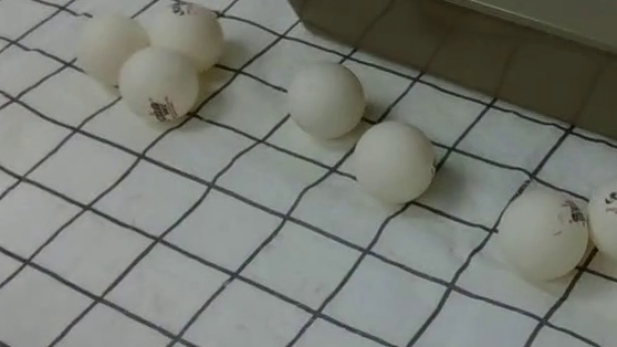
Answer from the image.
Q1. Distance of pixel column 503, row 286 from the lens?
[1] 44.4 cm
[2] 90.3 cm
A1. [1] 44.4 cm

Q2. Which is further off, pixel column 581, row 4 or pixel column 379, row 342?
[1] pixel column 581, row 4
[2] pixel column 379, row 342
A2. [1] pixel column 581, row 4

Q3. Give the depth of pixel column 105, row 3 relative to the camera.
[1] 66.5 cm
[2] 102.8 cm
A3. [1] 66.5 cm

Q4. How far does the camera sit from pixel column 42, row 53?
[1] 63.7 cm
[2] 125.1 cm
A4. [1] 63.7 cm

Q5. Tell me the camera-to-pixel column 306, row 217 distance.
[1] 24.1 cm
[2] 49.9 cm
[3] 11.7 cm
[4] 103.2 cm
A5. [2] 49.9 cm

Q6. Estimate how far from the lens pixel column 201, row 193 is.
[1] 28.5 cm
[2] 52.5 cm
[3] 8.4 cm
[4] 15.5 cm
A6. [2] 52.5 cm

